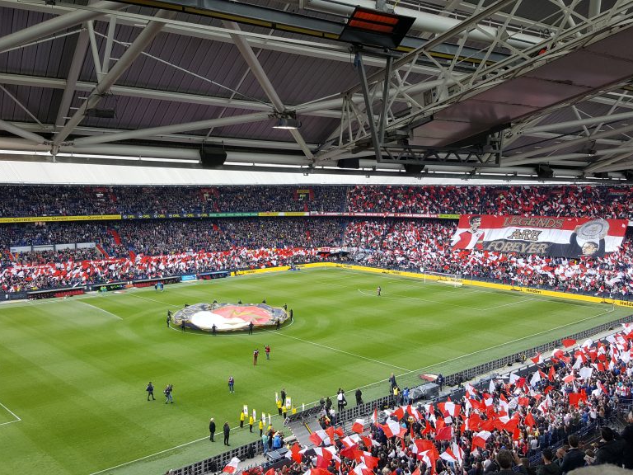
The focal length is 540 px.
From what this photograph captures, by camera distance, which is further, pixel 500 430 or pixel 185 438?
pixel 185 438

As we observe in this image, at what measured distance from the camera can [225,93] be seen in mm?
16136

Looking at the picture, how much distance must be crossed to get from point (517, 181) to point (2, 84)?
50668 mm

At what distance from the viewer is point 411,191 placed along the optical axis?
71.0 metres

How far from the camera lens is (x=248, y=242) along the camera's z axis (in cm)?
6844

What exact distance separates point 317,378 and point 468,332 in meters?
12.2

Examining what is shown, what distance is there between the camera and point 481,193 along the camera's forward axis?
63807mm

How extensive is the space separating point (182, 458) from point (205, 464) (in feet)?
5.27

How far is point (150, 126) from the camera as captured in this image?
17800 millimetres

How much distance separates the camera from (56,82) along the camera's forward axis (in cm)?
1415

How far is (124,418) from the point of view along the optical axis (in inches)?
849

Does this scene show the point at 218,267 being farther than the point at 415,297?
Yes

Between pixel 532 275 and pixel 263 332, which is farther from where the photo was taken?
pixel 532 275

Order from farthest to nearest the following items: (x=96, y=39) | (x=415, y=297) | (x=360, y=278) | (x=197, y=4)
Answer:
(x=360, y=278) > (x=415, y=297) > (x=96, y=39) > (x=197, y=4)

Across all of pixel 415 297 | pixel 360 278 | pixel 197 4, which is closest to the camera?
pixel 197 4

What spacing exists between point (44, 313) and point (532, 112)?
39099 millimetres

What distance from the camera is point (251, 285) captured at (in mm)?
52918

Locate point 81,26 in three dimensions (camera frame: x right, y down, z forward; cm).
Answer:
(-537, -481, 1245)

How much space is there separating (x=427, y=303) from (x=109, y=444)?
28.8 metres

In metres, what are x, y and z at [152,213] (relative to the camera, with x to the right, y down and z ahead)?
(-19.03, -2.81, 62.93)

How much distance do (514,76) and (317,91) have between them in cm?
686

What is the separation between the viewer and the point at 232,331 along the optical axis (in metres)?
34.7

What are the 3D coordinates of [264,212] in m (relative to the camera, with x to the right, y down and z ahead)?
(-6.94, -3.34, 71.84)
